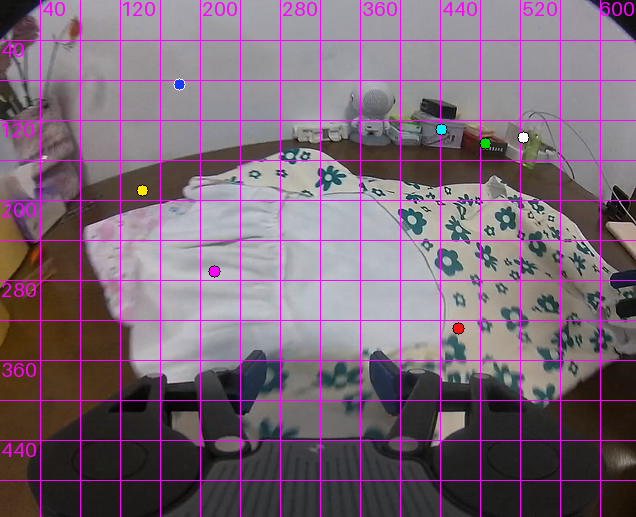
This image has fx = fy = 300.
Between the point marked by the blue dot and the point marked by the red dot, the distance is 62.1 centimetres.
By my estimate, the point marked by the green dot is 53.5 centimetres from the camera.
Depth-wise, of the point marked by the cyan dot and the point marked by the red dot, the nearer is the point marked by the red dot.
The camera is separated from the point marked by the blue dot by 45.5 centimetres.
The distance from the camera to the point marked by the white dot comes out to 50.5 centimetres.
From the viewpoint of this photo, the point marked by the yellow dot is 42.7 centimetres away.
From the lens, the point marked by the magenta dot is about 23.6 centimetres away.
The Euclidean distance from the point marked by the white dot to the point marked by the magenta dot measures 71.2 centimetres.
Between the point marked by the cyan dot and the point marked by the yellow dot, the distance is 60.7 centimetres.
